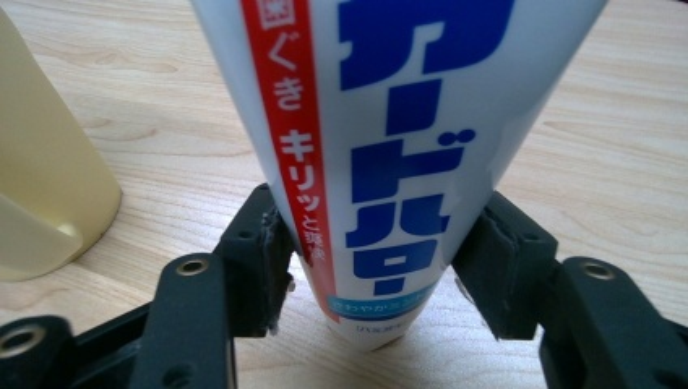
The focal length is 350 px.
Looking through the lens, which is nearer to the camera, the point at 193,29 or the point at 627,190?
the point at 627,190

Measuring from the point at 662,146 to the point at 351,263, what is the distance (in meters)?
0.217

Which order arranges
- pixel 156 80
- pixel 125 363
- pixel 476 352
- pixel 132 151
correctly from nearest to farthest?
1. pixel 125 363
2. pixel 476 352
3. pixel 132 151
4. pixel 156 80

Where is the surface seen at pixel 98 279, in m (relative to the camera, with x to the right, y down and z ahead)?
(-0.108, 0.038, 0.154)

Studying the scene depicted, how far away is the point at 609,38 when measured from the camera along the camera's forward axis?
0.253 meters

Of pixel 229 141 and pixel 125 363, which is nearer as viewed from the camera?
pixel 125 363

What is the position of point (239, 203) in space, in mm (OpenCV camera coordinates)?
(-52, 5, 175)

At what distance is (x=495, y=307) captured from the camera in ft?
0.255

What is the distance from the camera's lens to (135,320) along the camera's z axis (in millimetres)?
66

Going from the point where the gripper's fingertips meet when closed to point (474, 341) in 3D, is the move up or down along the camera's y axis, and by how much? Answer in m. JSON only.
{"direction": "down", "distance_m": 0.050}

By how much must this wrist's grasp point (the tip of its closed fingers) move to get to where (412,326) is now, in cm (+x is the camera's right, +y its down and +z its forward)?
(1.9, 4.6, 2.6)

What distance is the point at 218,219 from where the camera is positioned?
6.71 inches

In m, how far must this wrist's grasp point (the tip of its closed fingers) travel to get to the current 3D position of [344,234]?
0.056

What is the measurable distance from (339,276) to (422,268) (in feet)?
0.052

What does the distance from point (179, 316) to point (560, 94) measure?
0.797ft

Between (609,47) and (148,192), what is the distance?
1.024ft

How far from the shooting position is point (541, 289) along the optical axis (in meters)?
0.073

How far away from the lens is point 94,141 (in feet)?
0.671

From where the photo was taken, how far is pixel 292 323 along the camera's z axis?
5.53 inches

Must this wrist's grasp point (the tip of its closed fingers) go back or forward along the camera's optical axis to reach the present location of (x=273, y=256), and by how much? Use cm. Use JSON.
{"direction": "back", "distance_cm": 3.5}

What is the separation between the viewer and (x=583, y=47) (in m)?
0.247

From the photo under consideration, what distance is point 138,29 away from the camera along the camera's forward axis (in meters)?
0.278

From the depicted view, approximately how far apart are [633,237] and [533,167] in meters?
0.053

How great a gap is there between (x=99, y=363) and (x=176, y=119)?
18.1cm

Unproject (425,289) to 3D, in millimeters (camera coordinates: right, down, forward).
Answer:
(18, 21, 76)

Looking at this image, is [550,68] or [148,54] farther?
[148,54]

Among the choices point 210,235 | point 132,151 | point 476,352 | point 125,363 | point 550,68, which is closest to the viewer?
point 550,68
